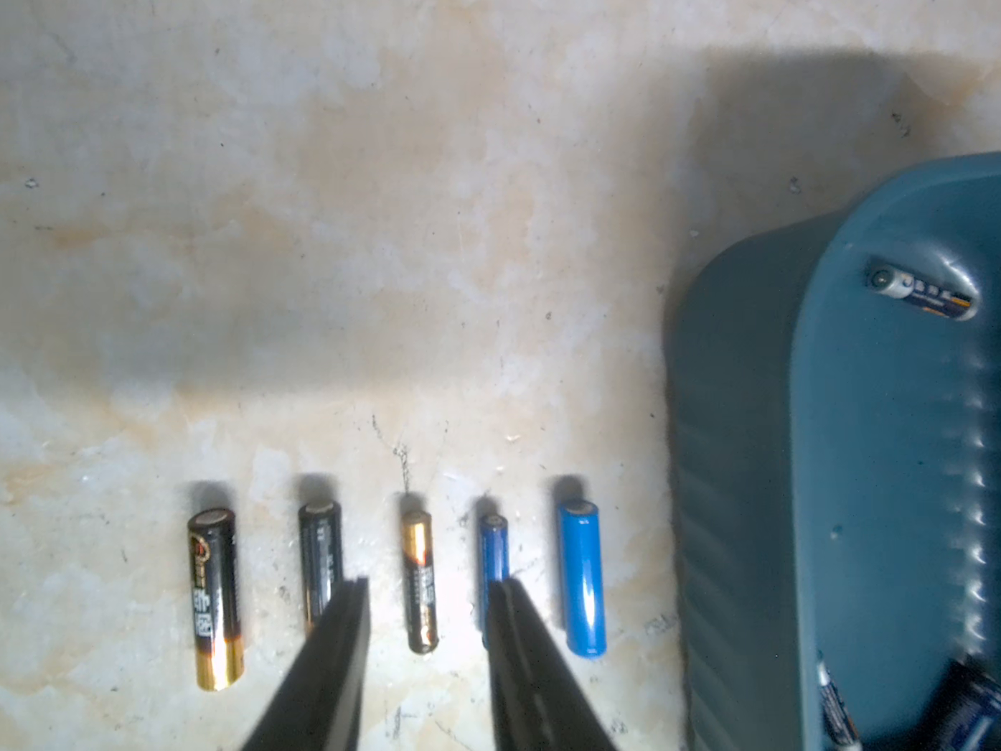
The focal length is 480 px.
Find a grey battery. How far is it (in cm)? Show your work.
Location: (890, 281)
Endpoints: (868, 273), (974, 312)
Size in pixels = sqrt((974 - 868)**2 + (312 - 273)**2) = 113 px
Real size ~ 4.5 cm
Distance from the camera = focal length * real size / size in pixels = 480 * 4.5 / 113 = 19.1 cm
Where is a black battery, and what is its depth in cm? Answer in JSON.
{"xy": [321, 517], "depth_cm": 15.1}
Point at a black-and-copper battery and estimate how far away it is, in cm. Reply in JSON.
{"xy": [216, 523], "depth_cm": 14.7}
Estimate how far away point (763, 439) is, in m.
0.12
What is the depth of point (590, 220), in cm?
17.3
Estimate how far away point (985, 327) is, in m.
0.19
